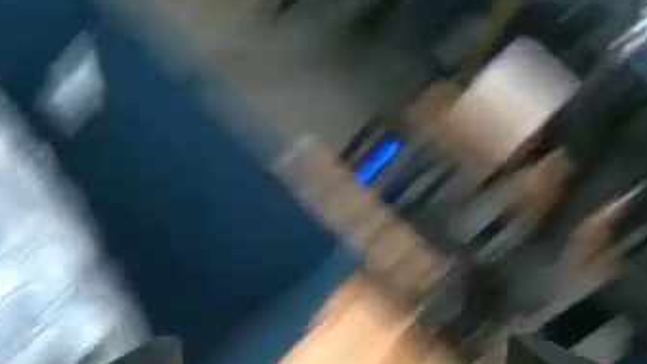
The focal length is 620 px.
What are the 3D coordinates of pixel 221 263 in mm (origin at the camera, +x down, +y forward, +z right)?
(55, 414, -69)

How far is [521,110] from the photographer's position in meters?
2.260

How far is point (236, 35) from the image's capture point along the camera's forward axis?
3137 millimetres

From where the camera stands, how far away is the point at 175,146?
0.416 meters

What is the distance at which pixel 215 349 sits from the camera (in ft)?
1.364

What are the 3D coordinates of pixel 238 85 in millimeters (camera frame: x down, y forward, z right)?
(-412, 2726, -371)

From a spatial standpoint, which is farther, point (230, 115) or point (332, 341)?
point (332, 341)

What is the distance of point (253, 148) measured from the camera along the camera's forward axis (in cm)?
39.1

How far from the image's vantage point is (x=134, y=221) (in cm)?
43.7

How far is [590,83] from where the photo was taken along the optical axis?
2.446 meters

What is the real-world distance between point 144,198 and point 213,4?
3018 millimetres

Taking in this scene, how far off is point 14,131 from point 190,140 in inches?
5.42

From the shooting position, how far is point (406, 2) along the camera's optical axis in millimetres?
4090

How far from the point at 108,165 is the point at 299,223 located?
154mm

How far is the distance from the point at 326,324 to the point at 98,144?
0.340 m

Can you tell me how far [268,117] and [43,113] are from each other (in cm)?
225.3

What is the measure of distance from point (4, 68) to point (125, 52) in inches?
3.09

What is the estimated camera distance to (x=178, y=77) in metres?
0.409

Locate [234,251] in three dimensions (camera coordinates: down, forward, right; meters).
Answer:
(0.047, 0.408, -0.059)

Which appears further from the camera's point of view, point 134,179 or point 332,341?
point 332,341
